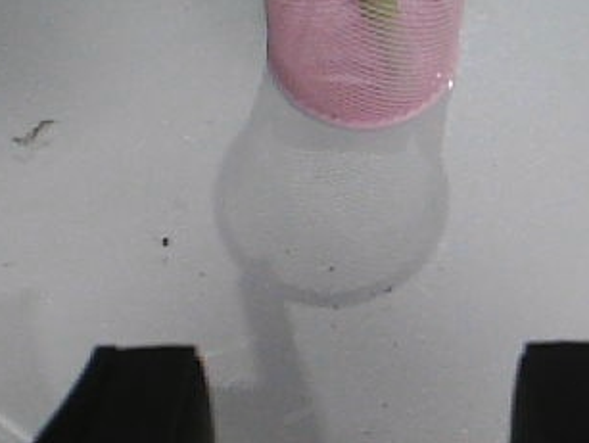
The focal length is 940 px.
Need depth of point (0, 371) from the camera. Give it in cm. 35.4 cm
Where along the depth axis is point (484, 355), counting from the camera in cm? 34.7 cm
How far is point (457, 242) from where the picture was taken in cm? 36.6 cm
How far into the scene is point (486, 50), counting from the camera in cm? 40.0 cm
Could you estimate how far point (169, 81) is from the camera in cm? 40.0 cm
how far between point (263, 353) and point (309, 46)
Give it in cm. 11.4 cm
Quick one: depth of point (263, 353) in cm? 35.1 cm
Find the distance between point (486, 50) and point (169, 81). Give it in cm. 13.6 cm
